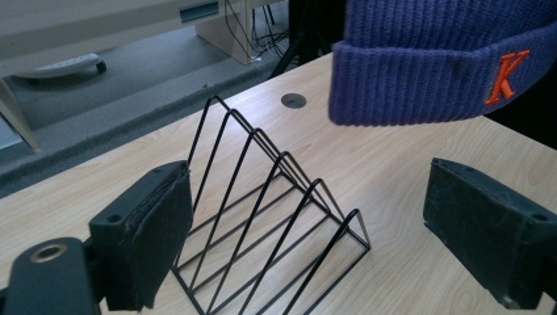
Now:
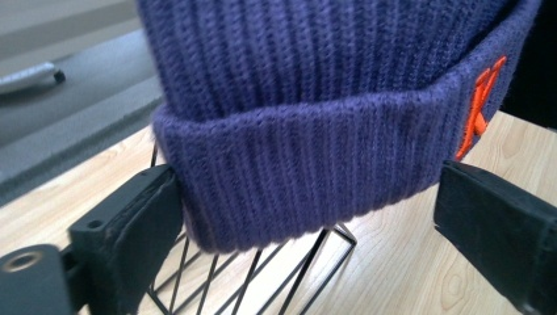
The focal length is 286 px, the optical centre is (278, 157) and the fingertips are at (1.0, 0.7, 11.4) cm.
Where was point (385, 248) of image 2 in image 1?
[399, 257]
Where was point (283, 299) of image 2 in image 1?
[293, 293]
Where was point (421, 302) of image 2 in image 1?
[429, 313]
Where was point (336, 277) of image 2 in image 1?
[348, 277]
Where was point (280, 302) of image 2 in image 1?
[291, 295]
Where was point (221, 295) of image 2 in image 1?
[238, 281]
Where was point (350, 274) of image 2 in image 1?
[361, 277]
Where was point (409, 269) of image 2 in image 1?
[420, 280]
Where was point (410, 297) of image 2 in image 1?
[419, 306]
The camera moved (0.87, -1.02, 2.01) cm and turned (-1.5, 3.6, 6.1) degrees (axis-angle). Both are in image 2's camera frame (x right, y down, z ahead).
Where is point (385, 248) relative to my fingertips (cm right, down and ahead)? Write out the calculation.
In image 1: (399, 257)
Lens distortion: small
Corrected for the turn = (399, 257) rotated by (1.5, -3.6, -6.1) degrees = (387, 234)
Parallax in y = 234 - 248 = -14 px
Pixels from centre = 234 - 157 = 77 px
Depth = (focal length * move down - pixels from centre * move ahead) / parallax = (286 * (-1.02) - 77 * 2.01) / (-14) = (-291.72 - 154.77) / (-14) = -446.49 / (-14) = 31.9 cm
Right of the camera = (x - centre x) * depth / focal length = (385 - 278) * 31.9 / 286 = 11.9 cm
Down from the camera = (y - centre y) * depth / focal length = (248 - 157) * 31.9 / 286 = 10.2 cm
Offset = (right, down, depth) - fingertips = (11.9, 10.2, 31.9) - (1.0, 0.7, 11.4) = (10.9, 9.5, 20.5) cm
Between the fingers? no
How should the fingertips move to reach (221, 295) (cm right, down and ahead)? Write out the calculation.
In image 1: (238, 281)
Lens distortion: small, but the parallax is too slight for a reliable depth
Estimated depth: about 29.1 cm
Right of the camera: about -5.9 cm
Down from the camera: about 14.2 cm
Offset = (right, down, depth) - fingertips = (-5.9, 14.2, 29.1) - (1.0, 0.7, 11.4) = (-6.9, 13.5, 17.7) cm
Between the fingers? no
